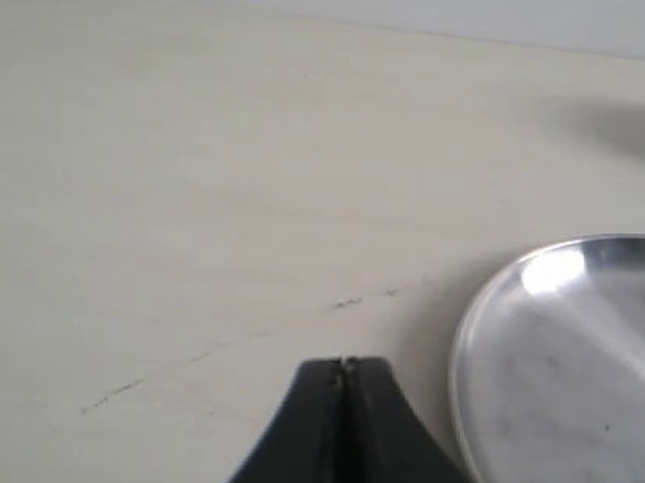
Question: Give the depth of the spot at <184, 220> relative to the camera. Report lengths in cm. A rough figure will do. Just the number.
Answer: 43

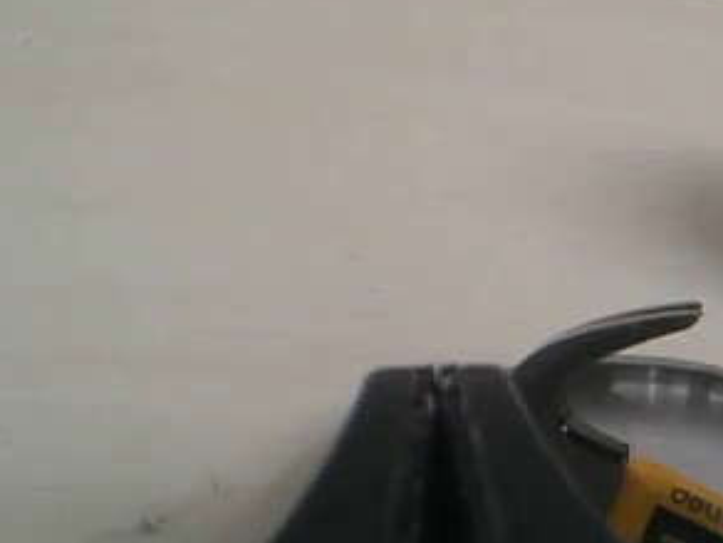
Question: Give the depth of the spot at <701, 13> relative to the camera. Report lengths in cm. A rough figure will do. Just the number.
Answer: 64

